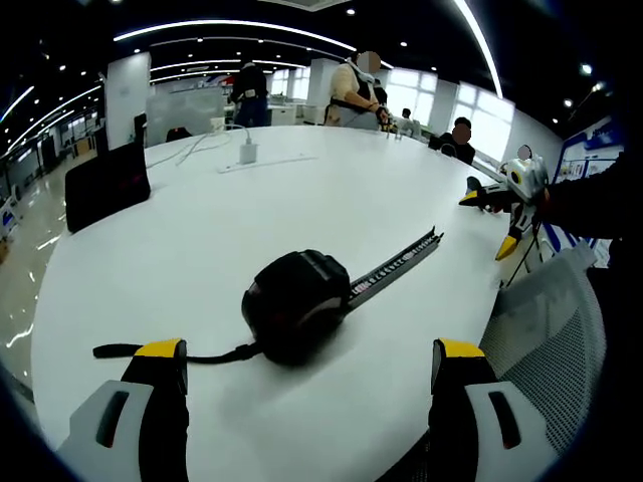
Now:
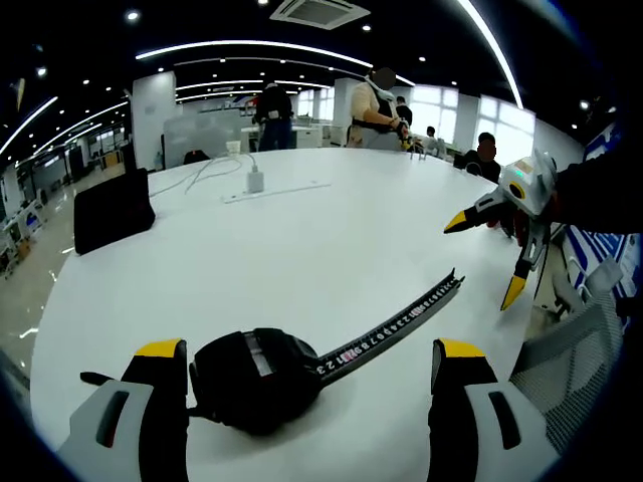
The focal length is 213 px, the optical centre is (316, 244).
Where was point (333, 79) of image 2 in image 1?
[309, 59]
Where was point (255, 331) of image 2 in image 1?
[305, 250]
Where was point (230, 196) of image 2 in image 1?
[225, 166]
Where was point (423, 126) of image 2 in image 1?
[398, 107]
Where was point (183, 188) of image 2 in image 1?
[177, 160]
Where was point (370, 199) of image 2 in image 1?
[354, 171]
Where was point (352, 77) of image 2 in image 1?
[329, 58]
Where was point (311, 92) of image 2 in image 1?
[286, 72]
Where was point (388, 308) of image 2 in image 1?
[383, 255]
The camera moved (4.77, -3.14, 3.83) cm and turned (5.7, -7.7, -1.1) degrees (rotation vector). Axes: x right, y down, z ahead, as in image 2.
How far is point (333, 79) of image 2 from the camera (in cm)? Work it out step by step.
Same point in image 1: (309, 59)
Lens distortion: too large to triangulate
Depth ≈ 504.7 cm
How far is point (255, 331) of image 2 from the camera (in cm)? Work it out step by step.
Same point in image 1: (305, 250)
Lens distortion: too large to triangulate
Depth ≈ 11.2 cm
